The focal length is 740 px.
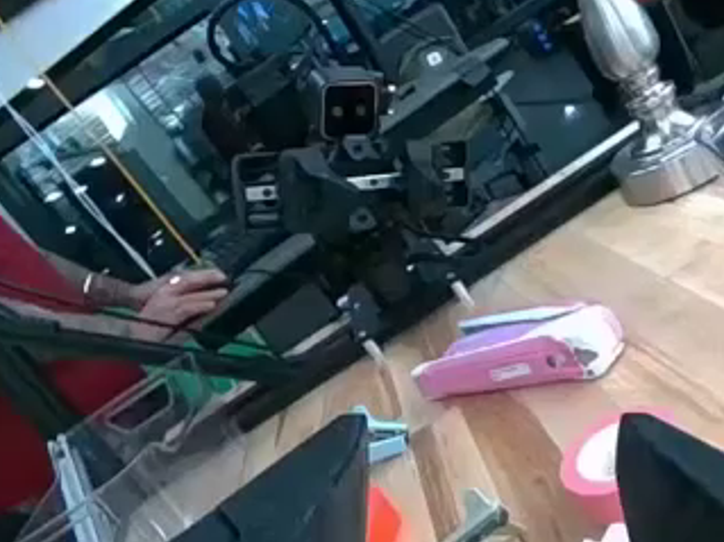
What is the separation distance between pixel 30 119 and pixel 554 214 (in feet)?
12.98

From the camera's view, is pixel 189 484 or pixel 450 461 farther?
pixel 189 484

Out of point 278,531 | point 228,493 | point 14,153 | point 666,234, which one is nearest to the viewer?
point 278,531

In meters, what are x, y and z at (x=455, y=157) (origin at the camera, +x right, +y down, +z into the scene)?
(0.076, -0.090, 0.591)

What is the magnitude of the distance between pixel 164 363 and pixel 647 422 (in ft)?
2.36

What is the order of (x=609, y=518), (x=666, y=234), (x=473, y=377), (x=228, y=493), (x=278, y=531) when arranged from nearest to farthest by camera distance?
(x=278, y=531)
(x=609, y=518)
(x=473, y=377)
(x=666, y=234)
(x=228, y=493)

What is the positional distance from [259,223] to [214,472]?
313 millimetres

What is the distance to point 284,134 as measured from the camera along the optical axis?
61.6cm

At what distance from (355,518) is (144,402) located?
0.74 metres

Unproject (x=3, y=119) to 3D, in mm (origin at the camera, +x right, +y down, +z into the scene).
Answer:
(-1885, -797, 4122)

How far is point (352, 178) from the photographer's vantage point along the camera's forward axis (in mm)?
574

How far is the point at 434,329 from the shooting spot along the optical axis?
0.71 metres

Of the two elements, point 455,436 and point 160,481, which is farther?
point 160,481

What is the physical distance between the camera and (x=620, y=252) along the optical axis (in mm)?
611

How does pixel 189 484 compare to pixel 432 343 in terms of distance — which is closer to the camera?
pixel 432 343

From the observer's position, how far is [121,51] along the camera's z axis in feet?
13.49

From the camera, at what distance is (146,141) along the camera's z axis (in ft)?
13.83

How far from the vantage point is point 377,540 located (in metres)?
0.44

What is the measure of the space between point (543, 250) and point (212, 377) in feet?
1.26

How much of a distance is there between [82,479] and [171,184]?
365.4 centimetres

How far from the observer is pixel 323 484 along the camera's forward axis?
80 millimetres

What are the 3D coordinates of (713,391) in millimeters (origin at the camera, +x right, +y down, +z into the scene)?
(193, 66, 381)

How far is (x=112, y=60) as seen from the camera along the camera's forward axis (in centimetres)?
412.0
